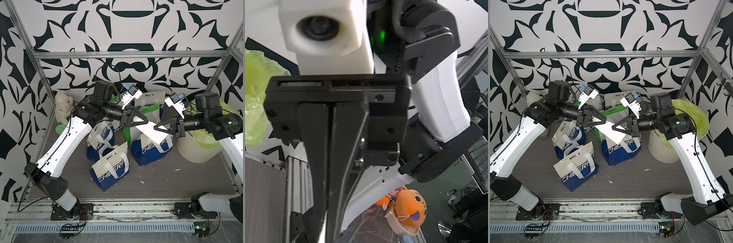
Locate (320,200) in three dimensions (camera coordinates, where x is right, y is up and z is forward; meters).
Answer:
(-0.025, -0.040, 0.127)

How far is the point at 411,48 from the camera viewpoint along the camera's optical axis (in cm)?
23.6

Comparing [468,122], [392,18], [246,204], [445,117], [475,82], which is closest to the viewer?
[392,18]

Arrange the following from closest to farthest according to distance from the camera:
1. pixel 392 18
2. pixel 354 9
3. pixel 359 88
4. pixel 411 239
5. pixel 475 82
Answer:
pixel 354 9, pixel 359 88, pixel 392 18, pixel 475 82, pixel 411 239

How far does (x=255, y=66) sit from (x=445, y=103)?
1.104ft

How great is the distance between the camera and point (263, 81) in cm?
42.0

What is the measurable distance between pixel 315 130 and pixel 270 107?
37 mm

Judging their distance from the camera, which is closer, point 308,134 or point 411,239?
point 308,134

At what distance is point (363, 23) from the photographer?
13.2 centimetres

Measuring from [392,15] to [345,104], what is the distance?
0.367 ft

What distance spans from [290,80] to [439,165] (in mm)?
335

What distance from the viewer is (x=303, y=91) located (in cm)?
15.5

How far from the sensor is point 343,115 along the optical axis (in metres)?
0.14

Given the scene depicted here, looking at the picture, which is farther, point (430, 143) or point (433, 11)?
point (430, 143)

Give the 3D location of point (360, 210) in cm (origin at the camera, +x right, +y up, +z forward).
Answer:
(-1.5, -16.6, 47.8)

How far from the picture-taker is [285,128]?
0.577 ft

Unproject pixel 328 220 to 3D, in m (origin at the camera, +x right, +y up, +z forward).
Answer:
(-0.020, -0.049, 0.124)

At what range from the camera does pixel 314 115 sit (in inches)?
5.74

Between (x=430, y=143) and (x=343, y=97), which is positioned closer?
(x=343, y=97)

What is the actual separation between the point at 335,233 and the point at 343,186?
2.4cm

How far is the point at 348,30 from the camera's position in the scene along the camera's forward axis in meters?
0.12

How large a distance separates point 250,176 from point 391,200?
20.75 inches

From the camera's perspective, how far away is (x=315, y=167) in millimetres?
133
